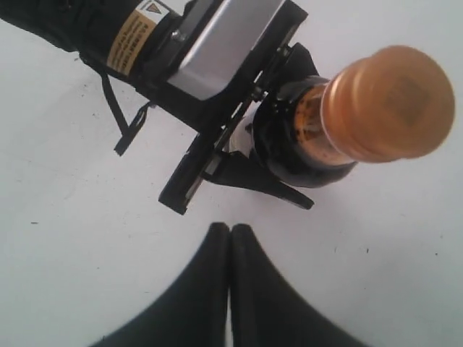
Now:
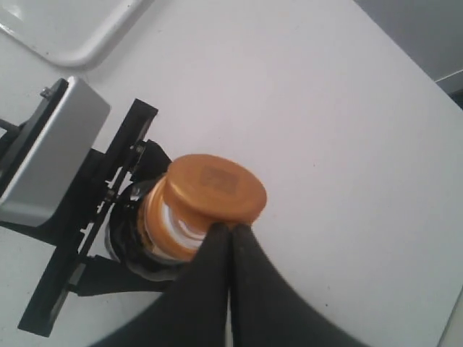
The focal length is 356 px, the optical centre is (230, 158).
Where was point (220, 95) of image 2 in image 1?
[348, 22]
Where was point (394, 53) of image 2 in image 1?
out of view
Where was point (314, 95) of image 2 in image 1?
[453, 32]
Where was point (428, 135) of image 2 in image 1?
out of view
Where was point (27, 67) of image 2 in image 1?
out of view
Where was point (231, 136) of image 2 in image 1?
hidden
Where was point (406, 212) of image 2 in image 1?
out of view
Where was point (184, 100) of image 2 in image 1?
[310, 24]
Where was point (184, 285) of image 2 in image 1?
on the gripper
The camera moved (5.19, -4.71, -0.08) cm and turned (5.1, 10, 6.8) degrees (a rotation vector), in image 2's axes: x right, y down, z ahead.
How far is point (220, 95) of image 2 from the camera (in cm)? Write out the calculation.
In image 1: (348, 22)
Lens distortion: small
Without the rotation = (348, 22) rotated by (-5.1, -10, -6.8) degrees = (266, 53)
Parallax in x = 266 - 220 = 46 px
Pixels from centre = 266 - 230 = 36 px
Depth = (focal length * move right - pixels from centre * move ahead) / parallax = (356 * 5.19 - 36 * (-0.08)) / 46 = (1847.64 - (-2.88)) / 46 = 1850.52 / 46 = 40.2 cm
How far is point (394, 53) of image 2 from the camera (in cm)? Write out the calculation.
In image 1: out of view, so can't triangulate
Depth ≈ 48.9 cm
